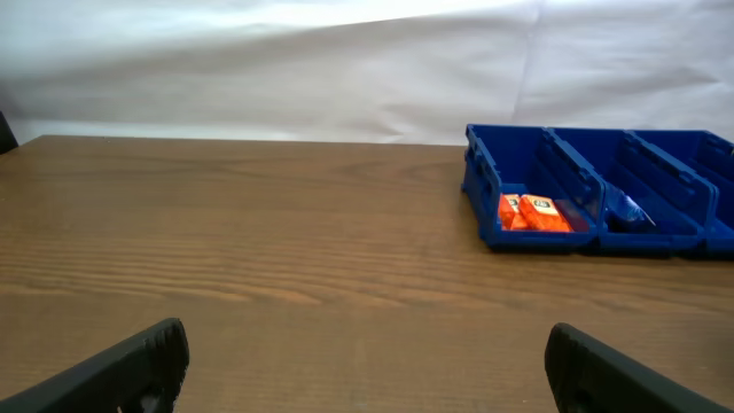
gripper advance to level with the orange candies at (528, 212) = 28.1 cm.
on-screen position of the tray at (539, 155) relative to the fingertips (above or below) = Above.
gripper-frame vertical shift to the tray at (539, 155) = Down: 7.3 cm.
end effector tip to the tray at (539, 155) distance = 43.4 cm.
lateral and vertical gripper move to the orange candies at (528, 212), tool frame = Right: 15.7 cm, down: 10.2 cm.
